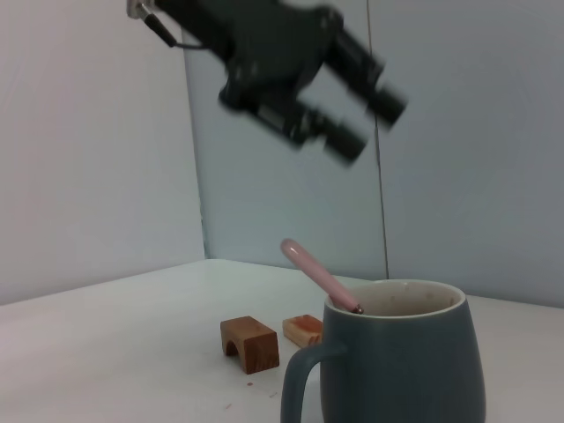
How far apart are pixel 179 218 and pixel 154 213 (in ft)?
0.15

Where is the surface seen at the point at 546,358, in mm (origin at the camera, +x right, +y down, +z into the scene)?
(203, 114, 422)

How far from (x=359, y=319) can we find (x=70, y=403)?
0.834 ft

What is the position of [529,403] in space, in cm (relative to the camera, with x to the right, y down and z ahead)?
(15.8, 12.5, 35.2)

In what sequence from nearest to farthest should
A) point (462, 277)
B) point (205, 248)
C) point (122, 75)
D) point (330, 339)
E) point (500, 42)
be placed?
1. point (330, 339)
2. point (500, 42)
3. point (462, 277)
4. point (122, 75)
5. point (205, 248)

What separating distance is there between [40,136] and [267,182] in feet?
1.11

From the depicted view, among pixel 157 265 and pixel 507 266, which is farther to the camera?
pixel 157 265

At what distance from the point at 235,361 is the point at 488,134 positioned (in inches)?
13.83

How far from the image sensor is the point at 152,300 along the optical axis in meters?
0.70

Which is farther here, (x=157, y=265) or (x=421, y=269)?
(x=157, y=265)

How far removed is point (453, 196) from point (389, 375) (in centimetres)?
38.1

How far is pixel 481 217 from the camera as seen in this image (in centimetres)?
58.9

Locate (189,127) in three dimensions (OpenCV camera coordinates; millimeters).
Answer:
(-173, -150, 941)

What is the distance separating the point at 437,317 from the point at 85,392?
0.953ft

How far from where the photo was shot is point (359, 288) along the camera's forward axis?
346 millimetres

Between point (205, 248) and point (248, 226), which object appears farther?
point (205, 248)

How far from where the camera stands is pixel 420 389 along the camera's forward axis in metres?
0.27

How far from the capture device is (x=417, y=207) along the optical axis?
0.65m

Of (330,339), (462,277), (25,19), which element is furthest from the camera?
(25,19)

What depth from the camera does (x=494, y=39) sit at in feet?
1.81

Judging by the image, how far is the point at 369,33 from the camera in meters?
0.66

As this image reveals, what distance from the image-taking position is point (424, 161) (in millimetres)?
631

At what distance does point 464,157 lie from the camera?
59.3 cm
